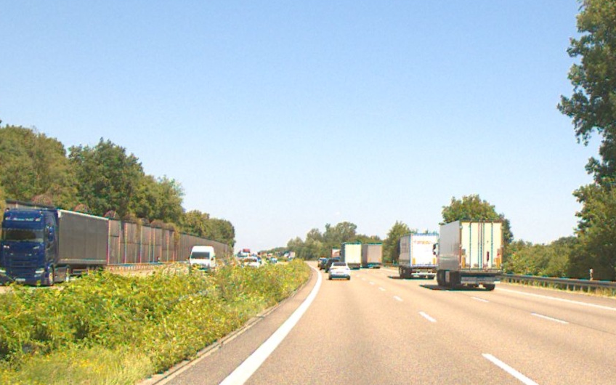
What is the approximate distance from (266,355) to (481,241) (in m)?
48.5

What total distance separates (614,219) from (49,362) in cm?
6189

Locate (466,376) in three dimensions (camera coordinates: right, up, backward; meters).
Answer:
(2.23, -2.47, -16.28)

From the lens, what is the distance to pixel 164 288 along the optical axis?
2436 cm

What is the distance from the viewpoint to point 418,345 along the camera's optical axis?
23075mm

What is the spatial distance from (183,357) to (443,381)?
15.3 ft

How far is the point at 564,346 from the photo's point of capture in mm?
22556

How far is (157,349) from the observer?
17.4m

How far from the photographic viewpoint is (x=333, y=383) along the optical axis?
15472 millimetres

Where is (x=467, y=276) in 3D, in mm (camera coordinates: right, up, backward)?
(9227, -4625, -67262)

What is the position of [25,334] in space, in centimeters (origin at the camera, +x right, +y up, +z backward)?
(-326, -157, -1378)

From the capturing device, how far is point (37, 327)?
14.3 metres

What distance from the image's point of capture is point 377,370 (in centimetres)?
1745

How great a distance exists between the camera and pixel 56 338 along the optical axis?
1470 centimetres

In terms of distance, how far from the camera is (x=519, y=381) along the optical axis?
51.3 ft

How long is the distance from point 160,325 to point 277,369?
3357 mm
